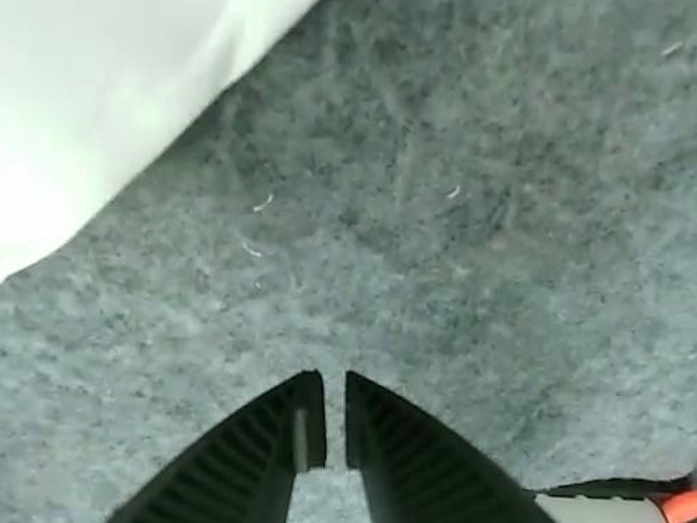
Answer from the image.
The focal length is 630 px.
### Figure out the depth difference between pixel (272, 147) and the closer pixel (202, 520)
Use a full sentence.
The additional distance from the camera to pixel (272, 147), beyond pixel (202, 520), is 3.6 centimeters.

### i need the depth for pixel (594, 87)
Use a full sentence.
Seen from the camera, pixel (594, 87) lies at a depth of 12.6 centimeters.

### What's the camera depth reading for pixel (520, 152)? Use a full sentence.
Pixel (520, 152) lies at roughly 13.3 centimeters from the camera.

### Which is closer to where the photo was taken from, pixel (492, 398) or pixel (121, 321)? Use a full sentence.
From the camera's viewpoint, the closer of pixel (492, 398) and pixel (121, 321) is pixel (121, 321).

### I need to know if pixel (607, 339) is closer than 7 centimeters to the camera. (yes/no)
no

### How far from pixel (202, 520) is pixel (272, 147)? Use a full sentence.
The distance separating pixel (272, 147) and pixel (202, 520) is roughly 6.9 centimeters.

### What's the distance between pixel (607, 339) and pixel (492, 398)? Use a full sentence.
Taking depth into account, pixel (607, 339) and pixel (492, 398) are 3.6 centimeters apart.

